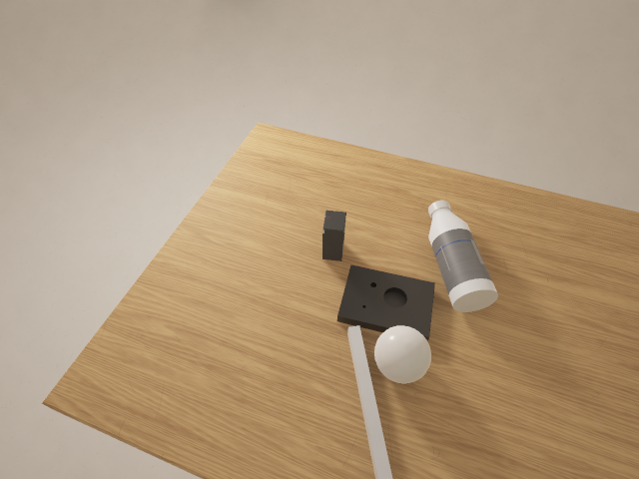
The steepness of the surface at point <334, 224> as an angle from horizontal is 1 degree.
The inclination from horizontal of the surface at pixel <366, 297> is 0 degrees.
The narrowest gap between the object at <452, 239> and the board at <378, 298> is 1.1 cm.
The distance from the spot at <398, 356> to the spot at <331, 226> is 17.6 cm.
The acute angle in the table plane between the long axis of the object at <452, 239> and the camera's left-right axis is 84 degrees.
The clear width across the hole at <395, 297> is 2.9 cm.
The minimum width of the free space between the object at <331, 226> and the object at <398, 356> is 12.4 cm.
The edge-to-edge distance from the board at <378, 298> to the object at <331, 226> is 1.9 cm.
